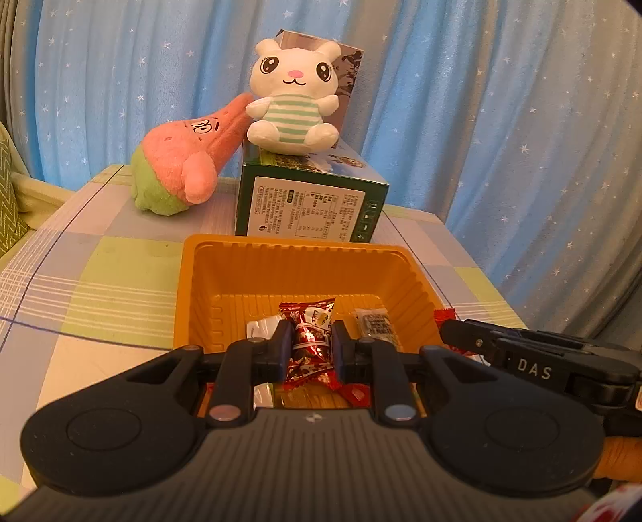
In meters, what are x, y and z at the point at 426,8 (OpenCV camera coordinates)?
(0.265, -0.577, 0.486)

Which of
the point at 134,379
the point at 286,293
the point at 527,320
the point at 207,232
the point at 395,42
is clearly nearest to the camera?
the point at 134,379

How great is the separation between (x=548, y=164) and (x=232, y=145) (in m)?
0.792

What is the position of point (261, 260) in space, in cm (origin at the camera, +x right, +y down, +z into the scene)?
(-5.6, 0.7, 32.6)

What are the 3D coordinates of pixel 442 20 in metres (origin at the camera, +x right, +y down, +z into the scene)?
(0.312, -0.563, 0.506)

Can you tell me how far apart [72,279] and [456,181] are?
29.97 inches

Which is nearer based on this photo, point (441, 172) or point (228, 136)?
point (228, 136)

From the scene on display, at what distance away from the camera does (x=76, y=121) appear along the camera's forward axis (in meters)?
0.702

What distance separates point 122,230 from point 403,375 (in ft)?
1.425

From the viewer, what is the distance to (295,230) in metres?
0.417

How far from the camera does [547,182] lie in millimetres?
651

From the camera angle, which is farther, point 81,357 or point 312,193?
point 312,193

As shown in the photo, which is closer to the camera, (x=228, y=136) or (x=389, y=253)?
(x=389, y=253)

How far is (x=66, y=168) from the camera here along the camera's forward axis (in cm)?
80.1

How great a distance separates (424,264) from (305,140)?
297 mm

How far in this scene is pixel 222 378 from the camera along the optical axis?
0.074 m

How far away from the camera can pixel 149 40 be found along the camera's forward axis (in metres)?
0.530

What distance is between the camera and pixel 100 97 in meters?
0.650

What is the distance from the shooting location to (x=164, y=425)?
0.051 m

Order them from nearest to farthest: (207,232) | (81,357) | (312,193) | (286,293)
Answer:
(81,357), (286,293), (312,193), (207,232)

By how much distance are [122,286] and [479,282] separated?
0.576 m

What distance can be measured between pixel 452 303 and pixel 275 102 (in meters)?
0.390

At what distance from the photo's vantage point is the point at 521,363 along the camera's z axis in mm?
121
